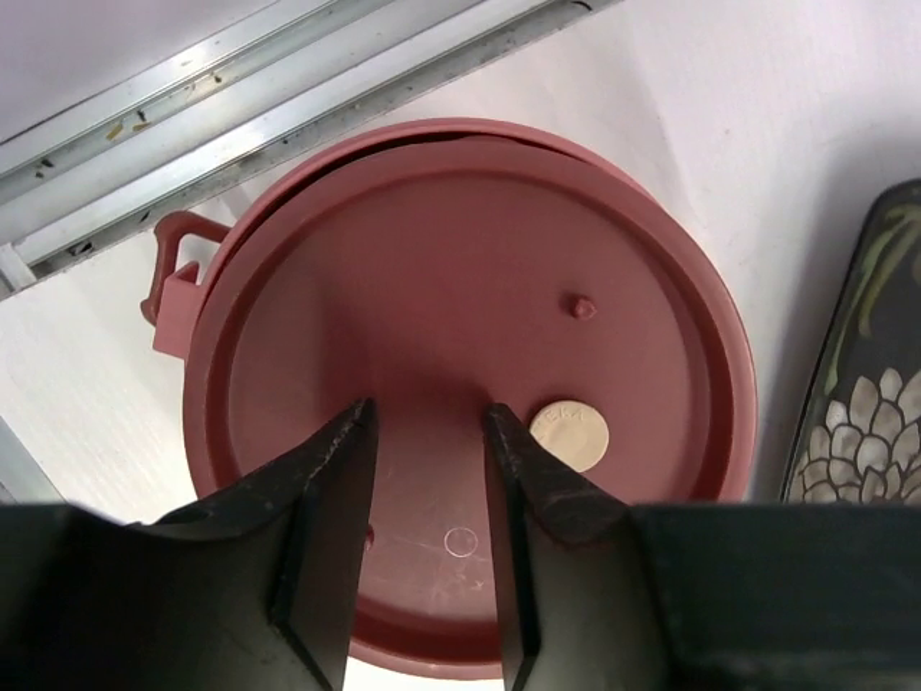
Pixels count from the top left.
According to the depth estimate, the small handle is 16.8 centimeters from the camera.
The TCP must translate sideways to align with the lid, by 0.3 centimeters to the right.
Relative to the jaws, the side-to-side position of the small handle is 7.6 centimeters to the left.
